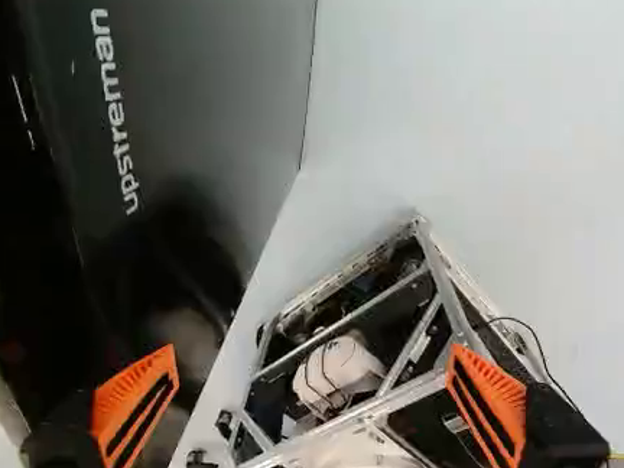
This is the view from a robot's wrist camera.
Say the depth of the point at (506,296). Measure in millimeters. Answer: Approximately 981 millimeters.
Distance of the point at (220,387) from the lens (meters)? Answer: Roughly 1.283 meters from the viewpoint.
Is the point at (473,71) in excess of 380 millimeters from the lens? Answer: yes
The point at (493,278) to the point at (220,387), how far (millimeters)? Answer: It's about 1042 millimeters.
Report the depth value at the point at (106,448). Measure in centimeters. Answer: The point at (106,448) sits about 11.2 centimeters away.
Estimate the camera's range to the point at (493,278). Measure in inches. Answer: 37.8 inches, roughly.
